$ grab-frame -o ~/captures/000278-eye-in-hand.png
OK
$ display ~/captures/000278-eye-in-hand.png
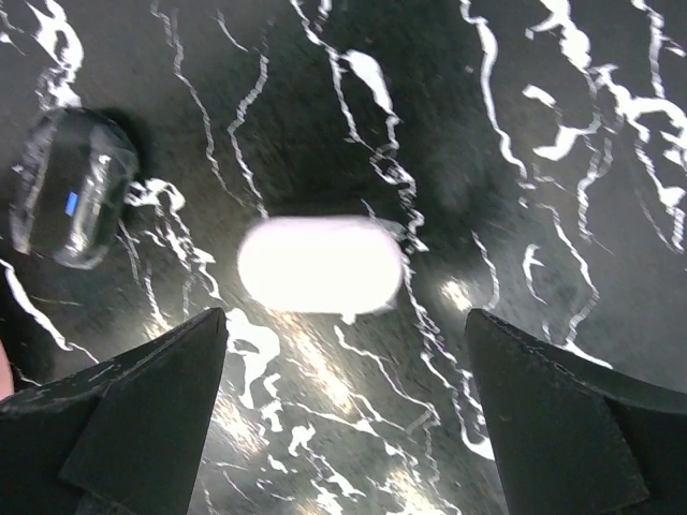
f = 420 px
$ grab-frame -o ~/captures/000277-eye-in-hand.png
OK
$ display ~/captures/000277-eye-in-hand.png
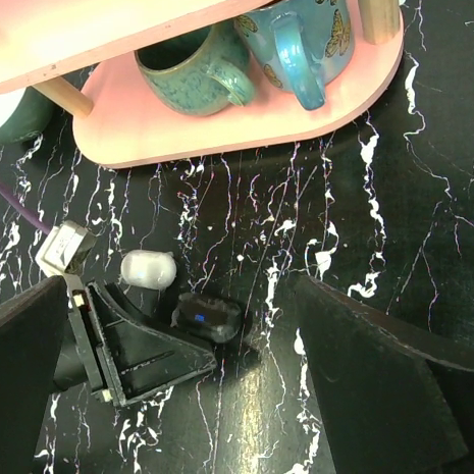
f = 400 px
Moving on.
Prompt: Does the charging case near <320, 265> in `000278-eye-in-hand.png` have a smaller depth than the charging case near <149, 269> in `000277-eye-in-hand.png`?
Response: yes

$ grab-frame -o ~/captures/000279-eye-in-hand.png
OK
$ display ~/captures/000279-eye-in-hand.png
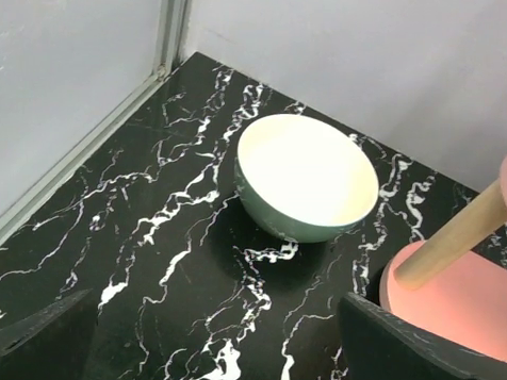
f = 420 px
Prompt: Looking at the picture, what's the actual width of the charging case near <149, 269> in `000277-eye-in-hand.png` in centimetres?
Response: 3.9 cm

